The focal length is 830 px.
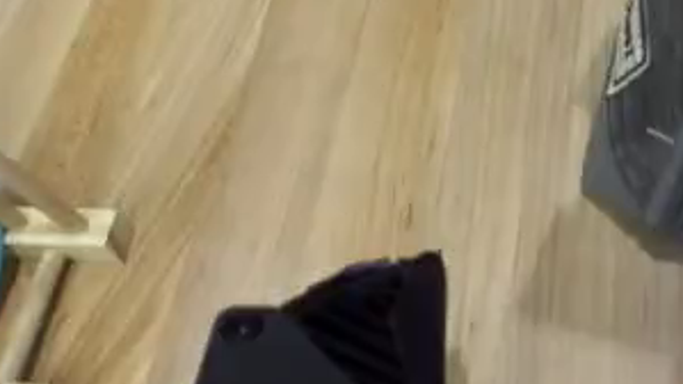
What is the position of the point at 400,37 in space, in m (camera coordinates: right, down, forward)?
(0.025, -0.064, 0.345)

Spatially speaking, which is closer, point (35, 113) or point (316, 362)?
point (316, 362)

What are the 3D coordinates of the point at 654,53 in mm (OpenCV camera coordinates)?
(94, -42, 243)

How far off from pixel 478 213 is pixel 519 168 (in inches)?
0.92

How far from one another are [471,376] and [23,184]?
161mm

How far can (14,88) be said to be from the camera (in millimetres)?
392

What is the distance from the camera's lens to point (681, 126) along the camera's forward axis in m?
0.225

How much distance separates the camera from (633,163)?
9.73 inches

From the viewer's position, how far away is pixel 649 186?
24.2 cm

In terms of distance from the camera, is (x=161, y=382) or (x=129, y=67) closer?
(x=161, y=382)

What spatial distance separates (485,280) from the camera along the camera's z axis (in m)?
0.280

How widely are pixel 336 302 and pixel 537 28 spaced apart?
19.5 centimetres

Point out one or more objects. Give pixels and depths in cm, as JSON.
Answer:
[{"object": "wooden stand", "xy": [23, 307], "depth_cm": 31.6}]

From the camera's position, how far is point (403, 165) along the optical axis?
1.028 feet

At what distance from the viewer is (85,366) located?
0.308 m

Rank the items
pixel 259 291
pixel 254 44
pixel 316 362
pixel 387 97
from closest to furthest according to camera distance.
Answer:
pixel 316 362 < pixel 259 291 < pixel 387 97 < pixel 254 44

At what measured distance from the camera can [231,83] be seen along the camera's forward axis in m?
0.358

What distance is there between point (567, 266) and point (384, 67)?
0.380ft
